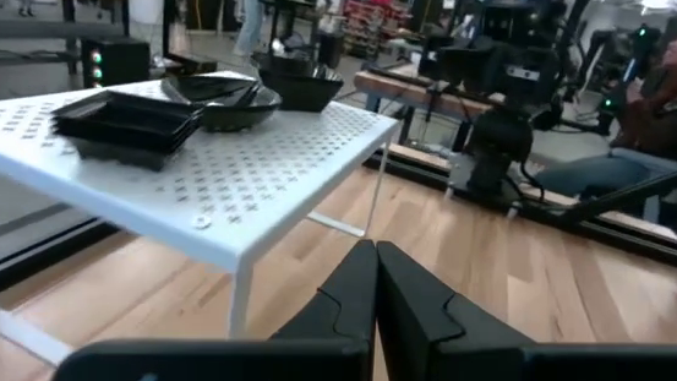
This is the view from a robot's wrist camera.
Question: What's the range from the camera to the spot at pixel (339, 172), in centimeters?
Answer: 28.4

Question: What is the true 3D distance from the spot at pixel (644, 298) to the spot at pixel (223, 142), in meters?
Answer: 0.549

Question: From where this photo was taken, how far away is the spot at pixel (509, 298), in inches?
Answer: 17.5

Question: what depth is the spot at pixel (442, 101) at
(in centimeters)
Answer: 165.5

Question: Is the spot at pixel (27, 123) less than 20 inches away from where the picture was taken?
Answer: Yes

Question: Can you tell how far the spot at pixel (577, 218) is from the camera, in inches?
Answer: 24.9

